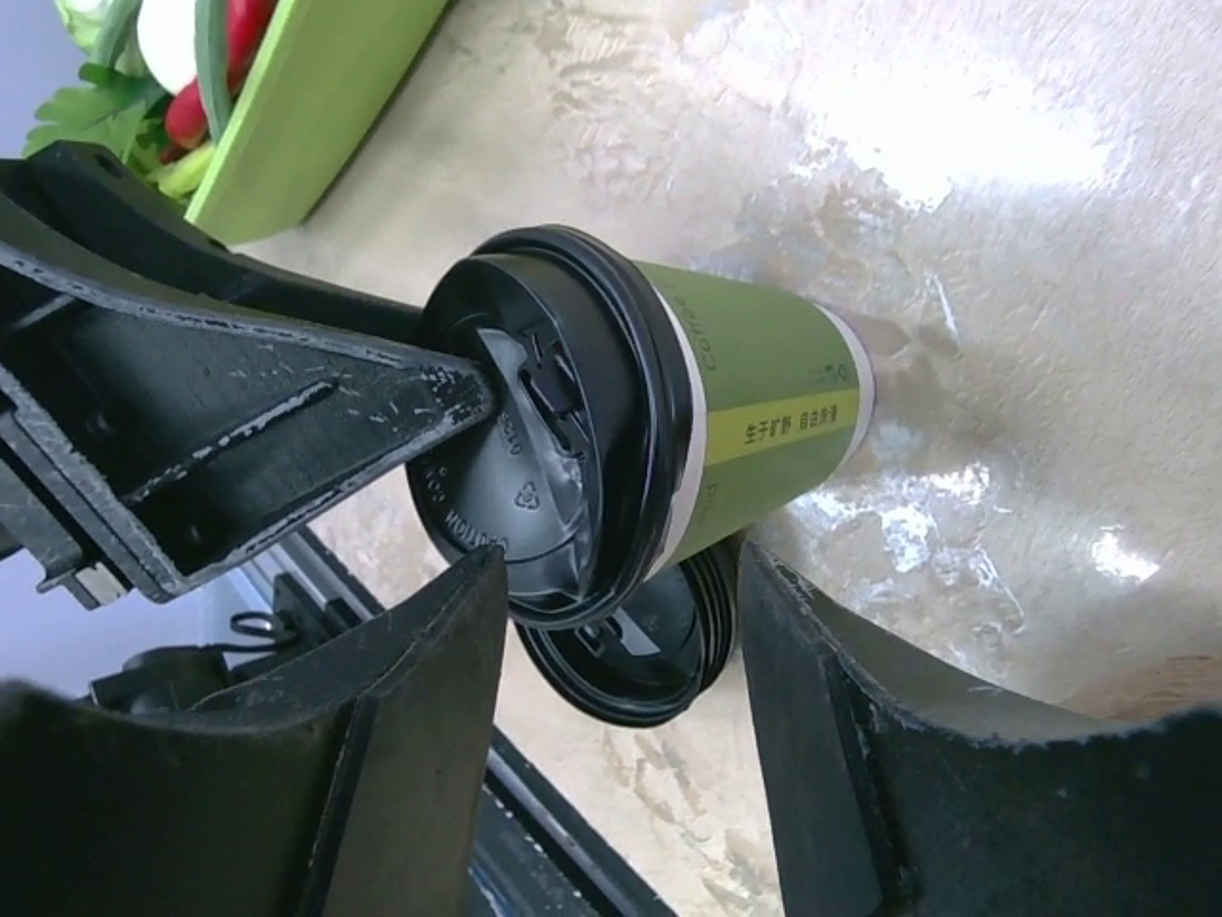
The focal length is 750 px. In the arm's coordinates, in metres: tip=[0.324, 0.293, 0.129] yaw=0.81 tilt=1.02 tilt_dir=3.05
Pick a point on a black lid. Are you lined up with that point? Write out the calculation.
Black lid: pixel (566, 482)
Where the gripper would land if lowered straight down: (630, 557)
Offset right in the image ~ -0.014 m
Offset up in the image ~ 0.014 m
Image right, in the arm's axes = (cos(yaw), sin(yaw)) = (cos(0.81), sin(0.81)) = (0.689, 0.724)
Image up, in the arm's axes = (-sin(yaw), cos(yaw)) = (-0.724, 0.689)
Move = offset right * image right + offset up * image up = -0.014 * (0.689, 0.724) + 0.014 * (-0.724, 0.689) = (-0.020, 0.000) m
New position = tip + move = (0.324, 0.293) + (-0.020, 0.000) = (0.304, 0.293) m
Length of the move = sqrt((-0.020)**2 + 0.000**2) = 0.02000 m
Lined up (within 0.02 m)? 0.02000 >= 0.02, so no
